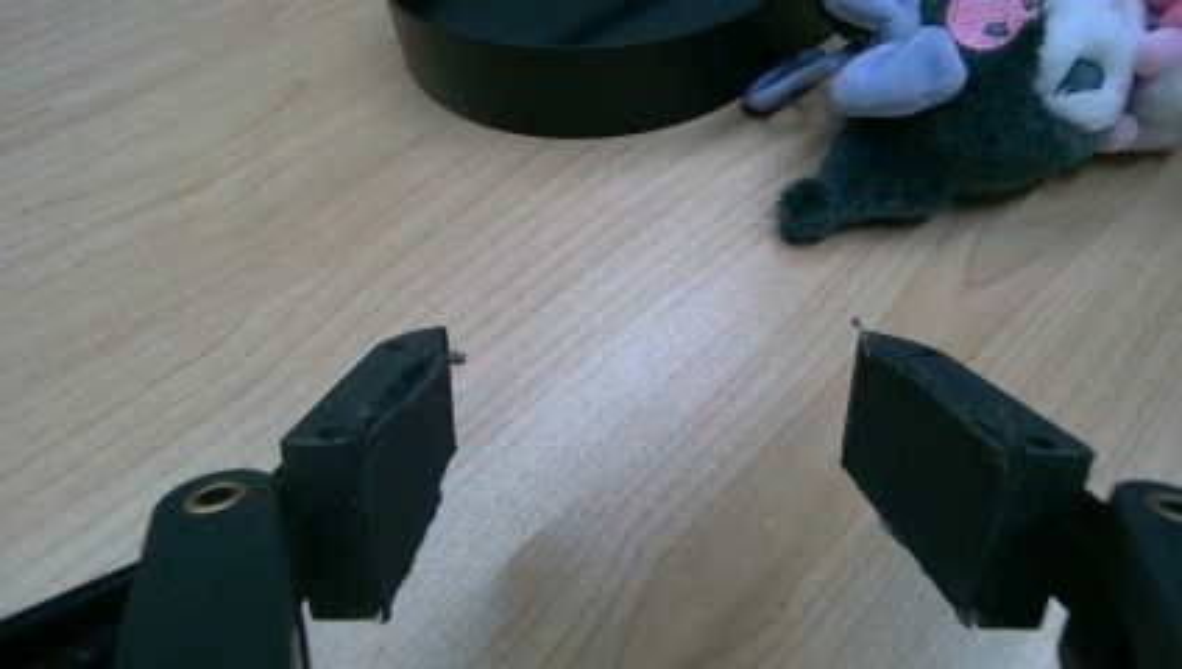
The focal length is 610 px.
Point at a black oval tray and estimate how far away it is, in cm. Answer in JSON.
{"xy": [556, 68], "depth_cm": 17.9}
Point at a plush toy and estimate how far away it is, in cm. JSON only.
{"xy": [982, 85], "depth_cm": 14.1}
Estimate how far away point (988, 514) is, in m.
0.066
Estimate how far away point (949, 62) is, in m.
0.141
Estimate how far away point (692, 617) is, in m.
0.112
